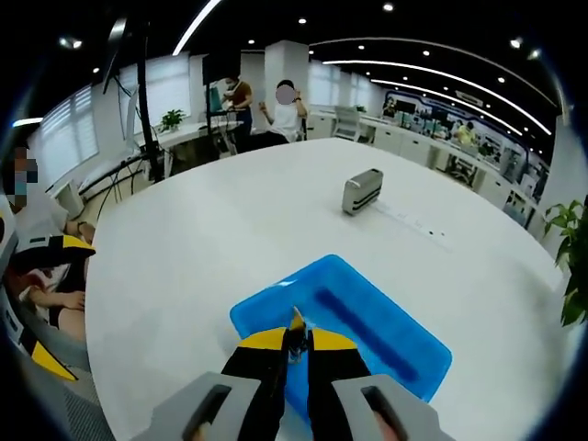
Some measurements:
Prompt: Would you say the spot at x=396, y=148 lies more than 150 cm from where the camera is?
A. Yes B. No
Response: A.

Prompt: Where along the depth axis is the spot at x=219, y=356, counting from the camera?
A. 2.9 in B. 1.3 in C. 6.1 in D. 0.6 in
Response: C.

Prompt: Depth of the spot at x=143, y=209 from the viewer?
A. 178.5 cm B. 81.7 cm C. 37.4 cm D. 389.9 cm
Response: C.

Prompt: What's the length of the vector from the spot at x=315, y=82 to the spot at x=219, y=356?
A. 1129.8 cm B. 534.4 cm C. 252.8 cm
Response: B.

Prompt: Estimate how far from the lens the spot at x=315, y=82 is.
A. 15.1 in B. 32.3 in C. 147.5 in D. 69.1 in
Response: C.

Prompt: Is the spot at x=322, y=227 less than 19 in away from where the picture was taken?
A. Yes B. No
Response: A.

